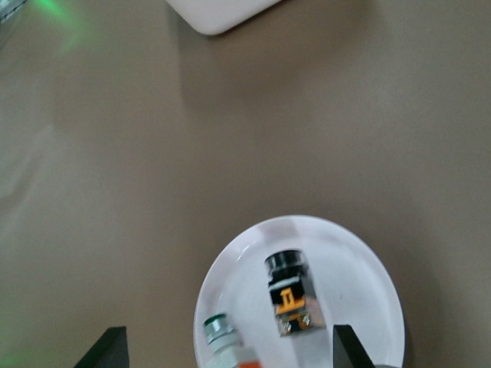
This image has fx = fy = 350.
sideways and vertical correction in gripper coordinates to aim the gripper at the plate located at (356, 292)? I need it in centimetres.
9.6 centimetres to the right; 2.6 centimetres down.
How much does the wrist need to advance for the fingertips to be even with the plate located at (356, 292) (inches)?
~4.6 inches.
